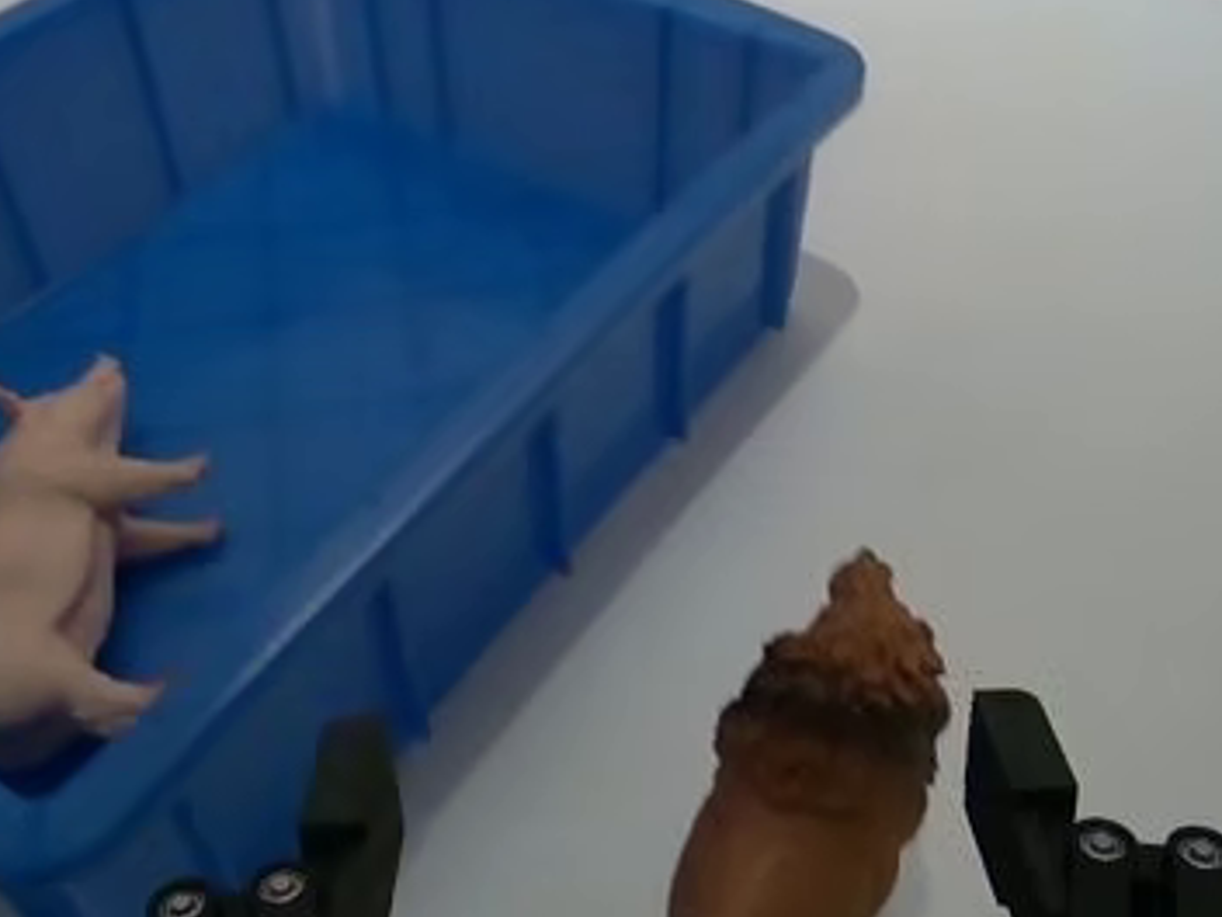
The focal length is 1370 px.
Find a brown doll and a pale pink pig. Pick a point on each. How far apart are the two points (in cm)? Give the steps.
Brown doll: pixel (793, 856), depth ~ 19.5 cm
Pale pink pig: pixel (12, 630), depth ~ 24.0 cm
Difference in the image plane ~ 13.5 cm
Depth difference = 24.0 - 19.5 = 4.5 cm
Total distance = sqrt(difference in the image plane**2 + depth difference**2) = sqrt(13.5**2 + 4.5**2) = 14.2 cm
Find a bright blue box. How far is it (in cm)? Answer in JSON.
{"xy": [414, 189], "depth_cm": 38.0}
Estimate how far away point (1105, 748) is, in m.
0.27
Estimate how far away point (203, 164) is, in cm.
37.5
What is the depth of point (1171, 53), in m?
0.45
